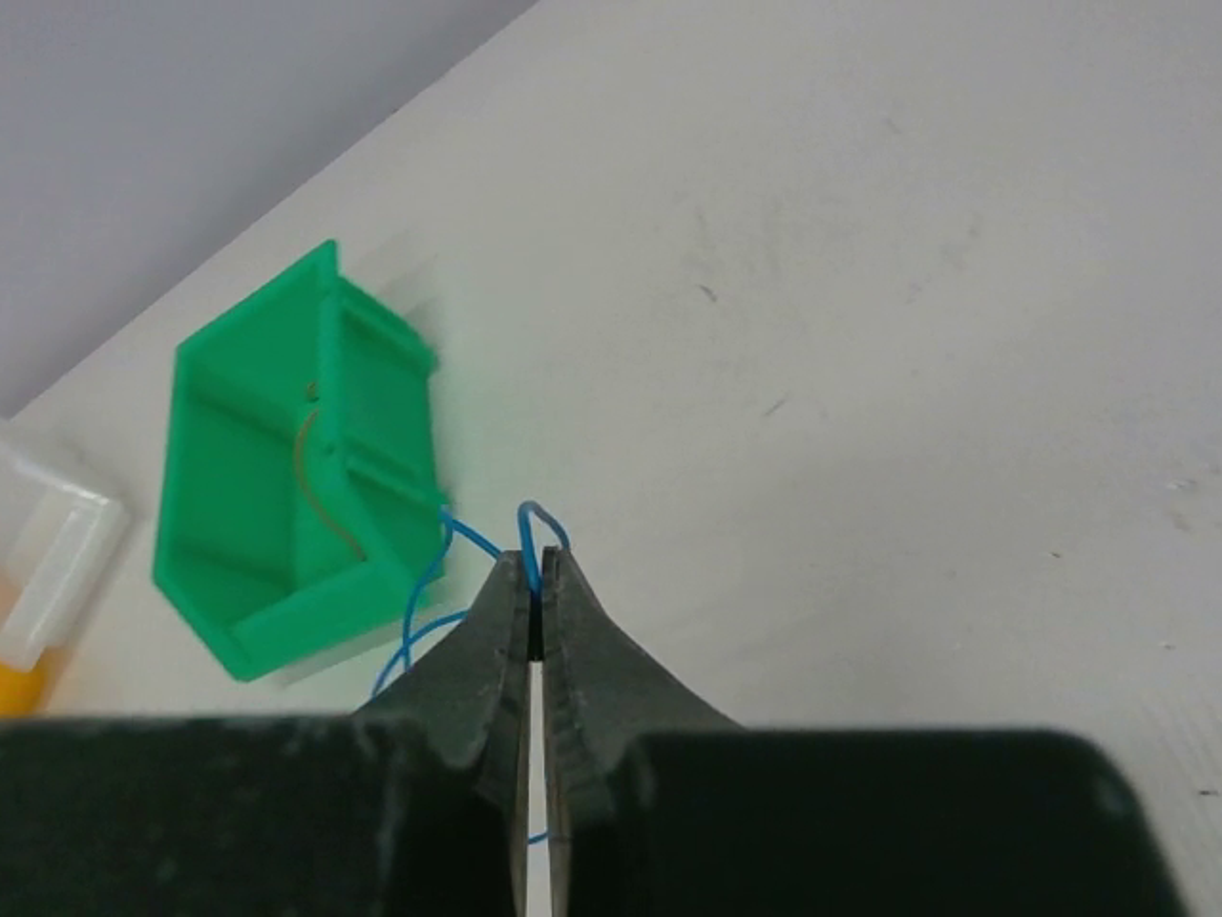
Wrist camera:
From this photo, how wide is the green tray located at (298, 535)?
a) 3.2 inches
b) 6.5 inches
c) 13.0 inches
b
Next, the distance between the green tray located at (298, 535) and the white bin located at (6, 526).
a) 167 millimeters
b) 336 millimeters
b
